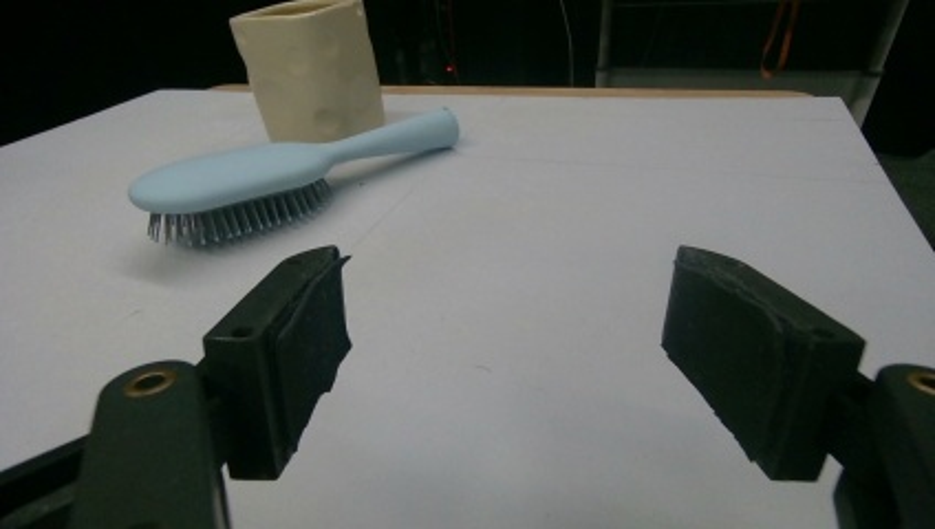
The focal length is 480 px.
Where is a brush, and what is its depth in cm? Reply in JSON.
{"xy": [215, 197], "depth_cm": 26.5}
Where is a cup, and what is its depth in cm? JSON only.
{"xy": [303, 38], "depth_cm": 32.6}
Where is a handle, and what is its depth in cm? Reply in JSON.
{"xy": [424, 133], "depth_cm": 35.8}
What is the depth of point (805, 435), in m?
0.071
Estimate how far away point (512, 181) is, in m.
0.323
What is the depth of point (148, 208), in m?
0.260
